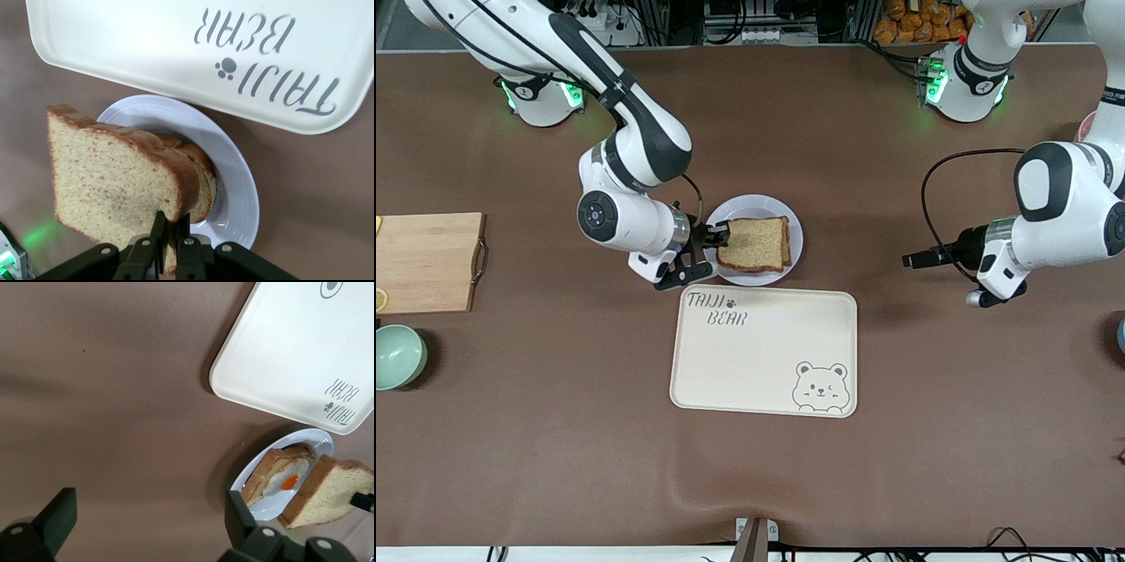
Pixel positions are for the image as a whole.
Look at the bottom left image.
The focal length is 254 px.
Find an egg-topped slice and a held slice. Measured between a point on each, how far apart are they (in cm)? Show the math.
Egg-topped slice: at (285, 480), depth ~ 39.8 cm
Held slice: at (325, 493), depth ~ 36.0 cm
Difference across the image ~ 4.1 cm
Depth difference = 39.8 - 36.0 = 3.8 cm
Straight-line distance = sqrt(difference across the image**2 + depth difference**2) = sqrt(4.1**2 + 3.8**2) = 5.6 cm
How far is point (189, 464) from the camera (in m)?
0.36
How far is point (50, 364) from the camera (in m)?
0.23
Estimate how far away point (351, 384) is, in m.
0.42
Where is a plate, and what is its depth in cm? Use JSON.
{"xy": [312, 441], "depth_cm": 40.9}
